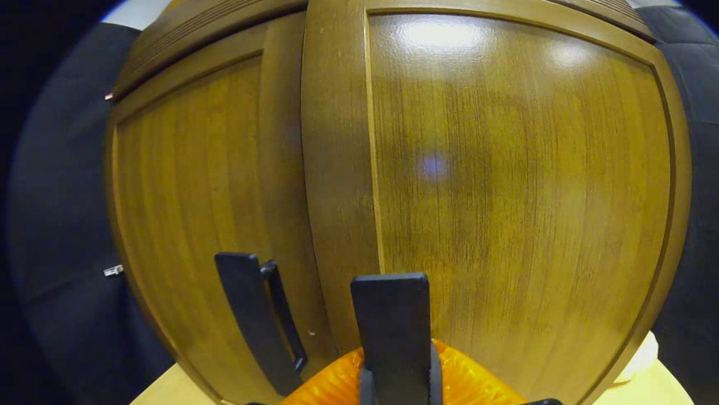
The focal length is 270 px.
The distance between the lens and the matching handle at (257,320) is 4.7 inches.
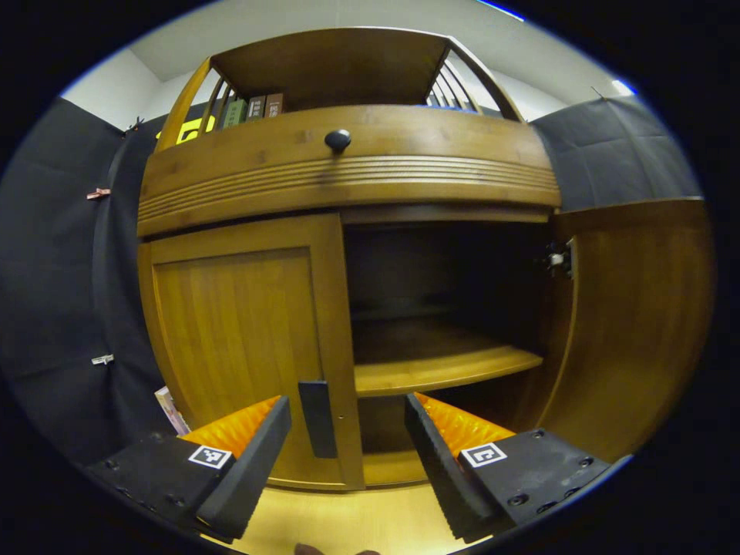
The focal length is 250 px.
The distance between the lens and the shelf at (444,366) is 12.4 inches.
